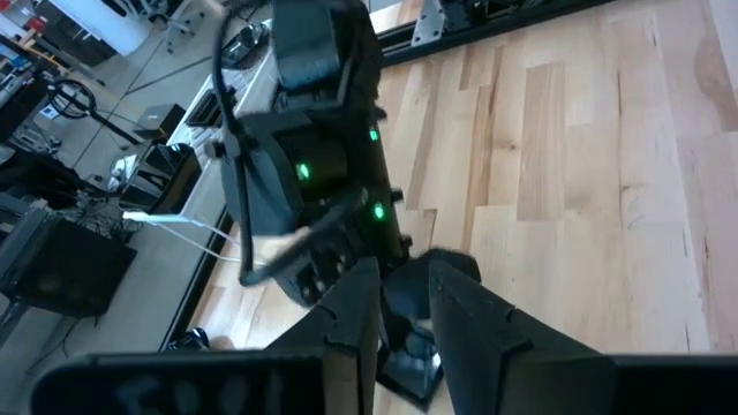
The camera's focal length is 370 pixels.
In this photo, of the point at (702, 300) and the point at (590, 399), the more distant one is the point at (702, 300).
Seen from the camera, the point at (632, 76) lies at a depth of 15.2 inches.
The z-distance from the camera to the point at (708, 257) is 11.0 inches.
